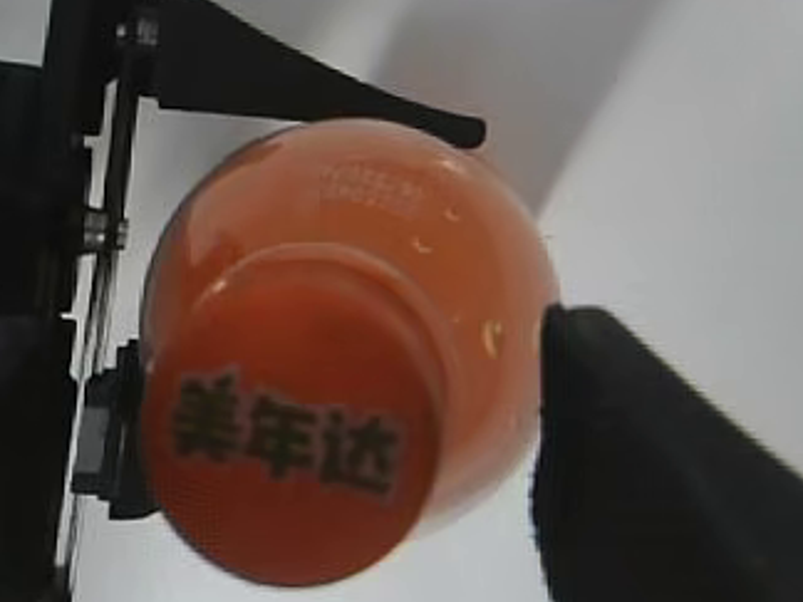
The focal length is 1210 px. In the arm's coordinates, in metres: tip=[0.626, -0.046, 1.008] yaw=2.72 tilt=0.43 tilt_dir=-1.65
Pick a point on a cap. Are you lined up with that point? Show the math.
Cap: pixel (296, 444)
Going straight down, the gripper lands at: (293, 410)
Gap right in the image ≈ 0.001 m
Gap up in the image ≈ -0.002 m
Image right, in the arm's axes = (cos(yaw), sin(yaw)) = (cos(2.72), sin(2.72)) = (-0.912, 0.409)
Image up, in the arm's axes = (-sin(yaw), cos(yaw)) = (-0.409, -0.912)
Move = gap right * image right + gap up * image up = 0.001 * (-0.912, 0.409) + (-0.002) * (-0.409, -0.912) = (0.000, 0.002) m
Goal = tip + move = (0.626, -0.046) + (0.000, 0.002) = (0.626, -0.044) m
Length of the move = sqrt(0.000^2 + 0.002^2) = 0.002 m
Lined up (within 0.02 m)? 0.002 < 0.02, so yes
